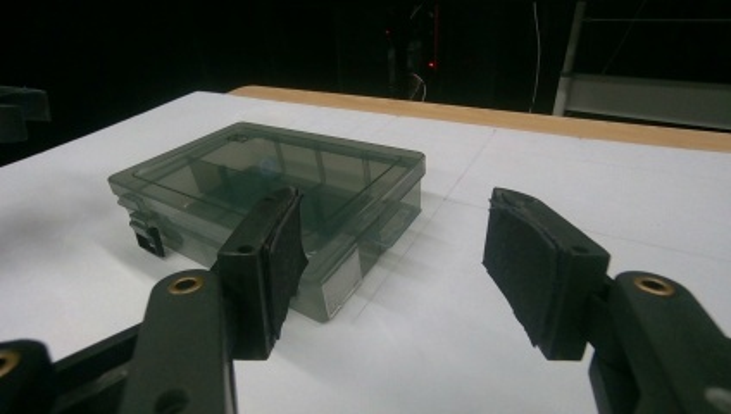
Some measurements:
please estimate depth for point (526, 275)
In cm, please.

8 centimeters.

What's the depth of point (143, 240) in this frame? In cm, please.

27 centimeters.

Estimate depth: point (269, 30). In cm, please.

158 centimeters.

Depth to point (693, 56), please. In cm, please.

124 centimeters.

